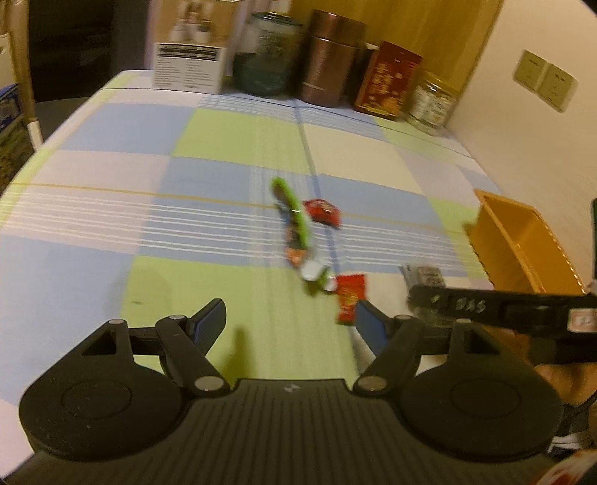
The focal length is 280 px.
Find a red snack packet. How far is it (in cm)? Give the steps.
Position in the image: (351, 285)
Edges: (338, 299), (364, 298)
Span in pixels = sqrt((364 - 338)^2 + (299 - 298)^2) = 26 px
Real span ≈ 2.2 cm
Distance = focal length * real span / span in pixels = 280 * 2.2 / 26 = 23.7 cm
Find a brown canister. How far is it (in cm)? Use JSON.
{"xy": [334, 37], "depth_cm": 41.4}
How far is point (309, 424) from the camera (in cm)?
4.7
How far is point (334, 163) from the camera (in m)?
0.373
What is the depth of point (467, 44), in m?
0.477
